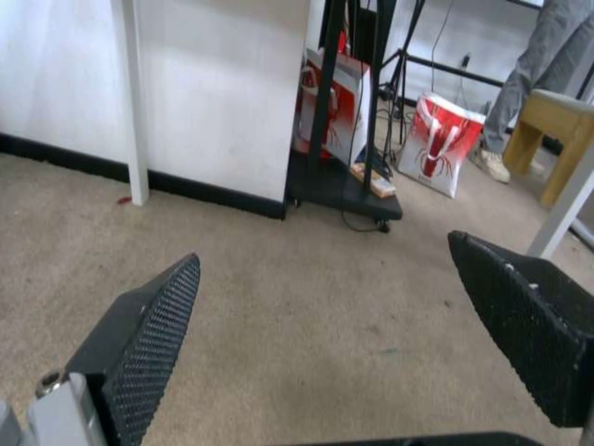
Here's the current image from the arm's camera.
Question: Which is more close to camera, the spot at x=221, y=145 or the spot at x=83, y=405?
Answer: the spot at x=83, y=405

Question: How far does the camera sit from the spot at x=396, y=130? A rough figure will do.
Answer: 203 centimetres

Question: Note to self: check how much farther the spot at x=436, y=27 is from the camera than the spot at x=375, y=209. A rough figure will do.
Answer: 152 centimetres

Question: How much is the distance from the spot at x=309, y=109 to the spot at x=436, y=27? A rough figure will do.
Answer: 211 centimetres

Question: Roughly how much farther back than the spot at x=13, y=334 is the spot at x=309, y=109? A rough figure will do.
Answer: 53 centimetres

